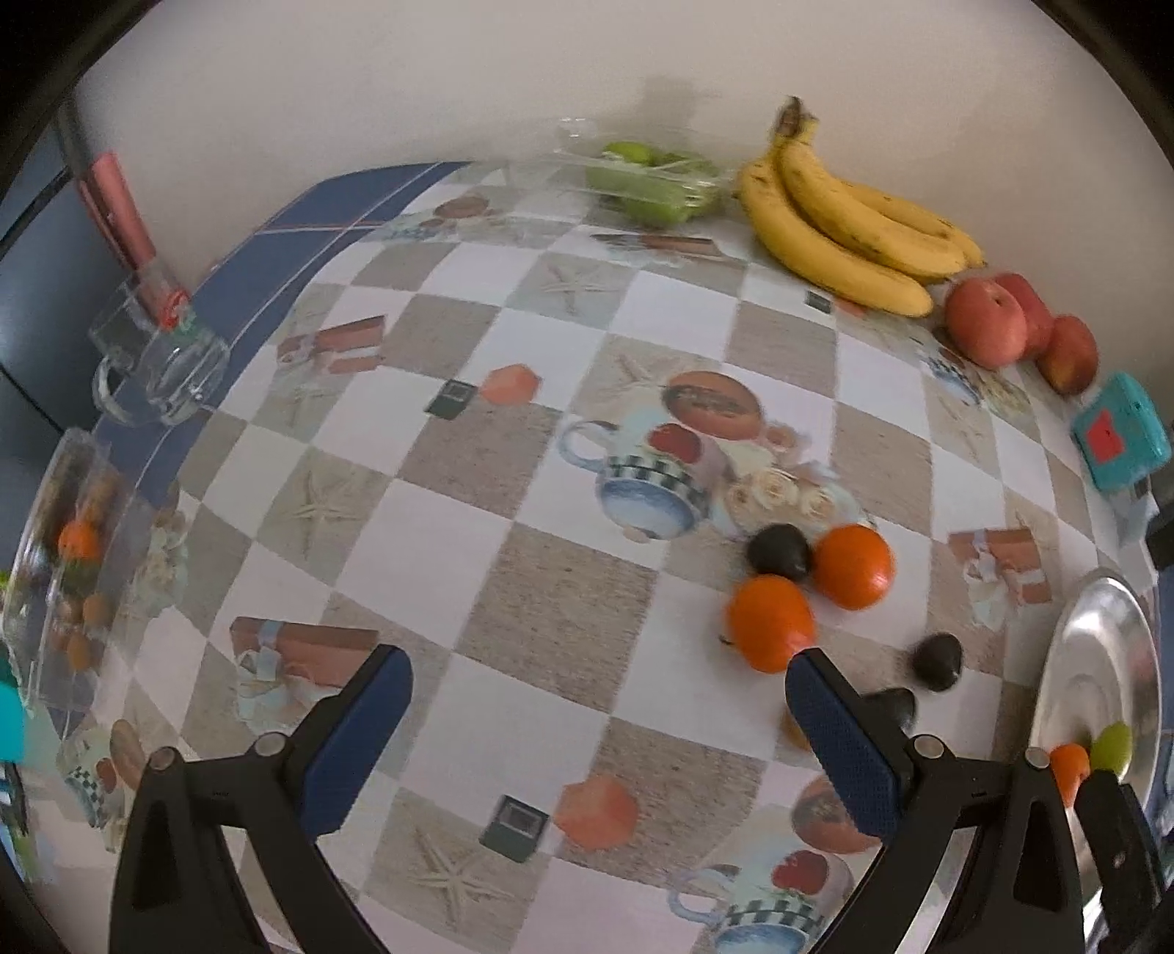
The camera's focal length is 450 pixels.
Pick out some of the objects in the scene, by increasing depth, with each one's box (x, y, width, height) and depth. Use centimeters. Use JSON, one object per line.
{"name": "dark round fruit", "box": [862, 687, 54, 48], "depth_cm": 13.5}
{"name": "orange fruit", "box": [726, 575, 88, 98], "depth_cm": 14.2}
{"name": "dark round fruit", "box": [911, 633, 52, 59], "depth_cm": 14.5}
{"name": "orange fruit", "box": [811, 525, 85, 85], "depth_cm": 15.0}
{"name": "dark round fruit", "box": [746, 524, 66, 59], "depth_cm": 16.4}
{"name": "yellow banana", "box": [776, 116, 190, 166], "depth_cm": 21.9}
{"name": "yellow banana", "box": [842, 181, 143, 87], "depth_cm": 22.2}
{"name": "clear plastic container", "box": [505, 119, 247, 108], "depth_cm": 24.2}
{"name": "yellow banana", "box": [738, 153, 195, 164], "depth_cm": 24.5}
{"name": "green fruit", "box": [655, 153, 65, 25], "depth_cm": 26.5}
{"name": "green fruit", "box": [621, 198, 72, 29], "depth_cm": 27.6}
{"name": "green fruit", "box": [602, 141, 57, 26], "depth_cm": 29.9}

